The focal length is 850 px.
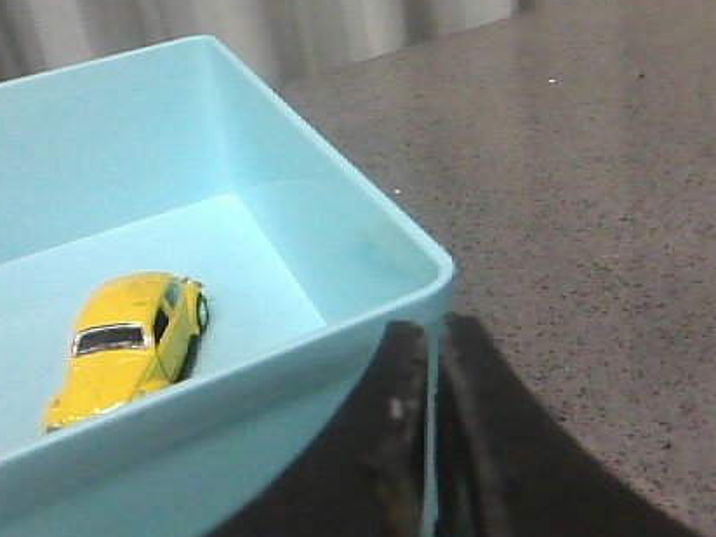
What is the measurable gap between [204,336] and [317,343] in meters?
0.184

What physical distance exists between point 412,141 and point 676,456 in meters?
0.305

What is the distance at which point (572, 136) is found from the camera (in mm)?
534

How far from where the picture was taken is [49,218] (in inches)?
19.02

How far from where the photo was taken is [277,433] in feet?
0.786

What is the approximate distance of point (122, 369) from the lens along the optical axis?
343 mm

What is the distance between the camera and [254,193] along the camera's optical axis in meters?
0.459

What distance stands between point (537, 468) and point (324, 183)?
0.855 ft

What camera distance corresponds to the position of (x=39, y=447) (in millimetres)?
212

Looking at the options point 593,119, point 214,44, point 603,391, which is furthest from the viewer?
point 593,119

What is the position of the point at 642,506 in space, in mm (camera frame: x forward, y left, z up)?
(69, -23, -19)

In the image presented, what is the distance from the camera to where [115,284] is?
1.270 feet

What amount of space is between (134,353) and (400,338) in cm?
25.9

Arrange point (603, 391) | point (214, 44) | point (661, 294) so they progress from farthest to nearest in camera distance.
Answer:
1. point (214, 44)
2. point (661, 294)
3. point (603, 391)

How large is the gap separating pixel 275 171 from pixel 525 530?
0.346m

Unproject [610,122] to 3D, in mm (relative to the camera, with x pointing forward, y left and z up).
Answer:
(542, -165, 95)

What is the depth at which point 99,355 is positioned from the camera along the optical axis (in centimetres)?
35.0

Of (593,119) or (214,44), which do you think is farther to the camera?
(593,119)

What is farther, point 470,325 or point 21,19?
point 21,19

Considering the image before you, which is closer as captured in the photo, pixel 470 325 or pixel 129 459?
pixel 470 325

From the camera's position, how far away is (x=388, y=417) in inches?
3.38

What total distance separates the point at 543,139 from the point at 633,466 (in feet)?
0.894

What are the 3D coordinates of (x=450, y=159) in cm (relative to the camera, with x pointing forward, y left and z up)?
(53.2, -5.8, 6.9)
